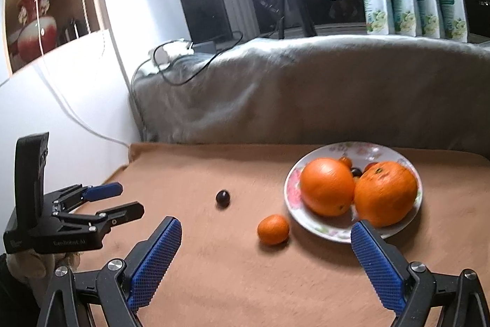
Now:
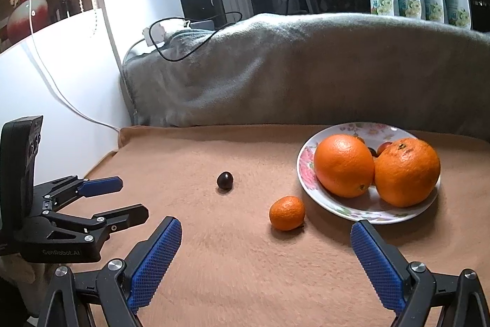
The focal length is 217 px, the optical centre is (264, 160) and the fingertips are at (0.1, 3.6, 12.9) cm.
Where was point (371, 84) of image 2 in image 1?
[360, 105]
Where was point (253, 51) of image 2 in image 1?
[249, 77]
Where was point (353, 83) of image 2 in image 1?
[343, 105]
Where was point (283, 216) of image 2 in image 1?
[268, 233]
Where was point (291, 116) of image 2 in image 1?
[285, 137]
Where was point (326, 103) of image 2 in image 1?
[317, 125]
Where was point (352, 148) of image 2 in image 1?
[331, 173]
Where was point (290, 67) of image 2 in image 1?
[282, 91]
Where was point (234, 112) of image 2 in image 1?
[233, 132]
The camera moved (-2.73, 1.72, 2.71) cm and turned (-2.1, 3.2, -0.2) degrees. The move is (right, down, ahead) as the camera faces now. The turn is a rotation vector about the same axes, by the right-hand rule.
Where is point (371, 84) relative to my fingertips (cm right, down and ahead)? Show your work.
Match in image 1: (360, 105)
Lens distortion: too large to triangulate
Depth: about 27.1 cm
Right of the camera: about 15.4 cm
Down from the camera: about -10.9 cm
Offset = (right, down, depth) - fingertips = (15.4, -10.9, 27.1) - (0.1, 3.6, 12.9) = (15.3, -14.5, 14.2) cm
If I closed now, would that point be between the fingertips? no
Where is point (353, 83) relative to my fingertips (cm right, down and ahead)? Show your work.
Match in image 1: (343, 105)
Lens distortion: too large to triangulate
Depth: about 27.9 cm
Right of the camera: about 12.8 cm
Down from the camera: about -11.0 cm
Offset = (right, down, depth) - fingertips = (12.8, -11.0, 27.9) - (0.1, 3.6, 12.9) = (12.7, -14.6, 15.0) cm
If I closed now, would that point be between the fingertips? no
